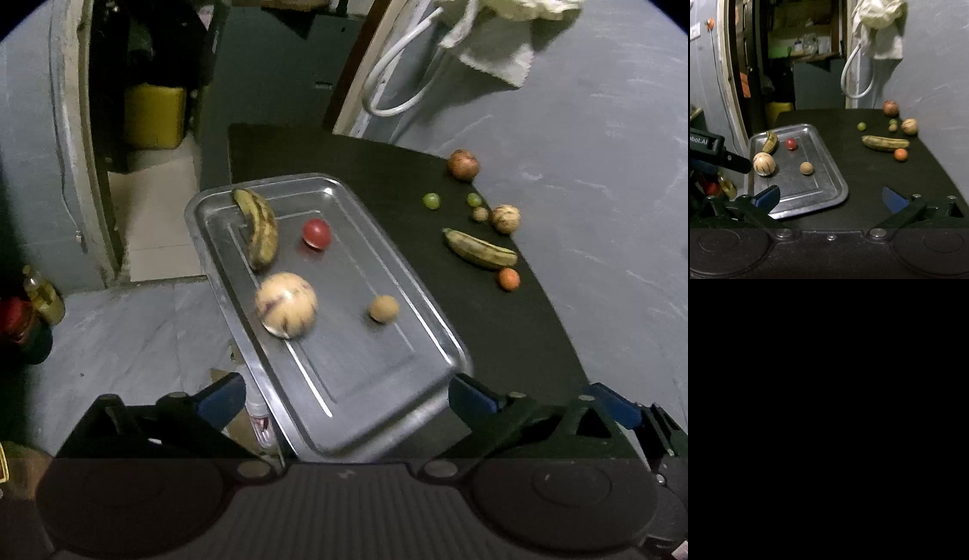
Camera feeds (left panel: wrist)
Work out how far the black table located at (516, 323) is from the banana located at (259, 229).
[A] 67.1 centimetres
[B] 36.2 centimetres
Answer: B
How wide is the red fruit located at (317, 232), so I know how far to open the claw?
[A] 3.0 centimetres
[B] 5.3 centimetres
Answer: A
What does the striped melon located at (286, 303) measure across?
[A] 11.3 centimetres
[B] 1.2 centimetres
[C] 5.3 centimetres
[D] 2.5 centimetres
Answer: C
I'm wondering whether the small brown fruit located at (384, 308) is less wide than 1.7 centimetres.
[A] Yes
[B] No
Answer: B
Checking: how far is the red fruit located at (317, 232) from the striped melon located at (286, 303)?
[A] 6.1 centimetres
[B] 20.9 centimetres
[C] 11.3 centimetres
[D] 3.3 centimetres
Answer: C
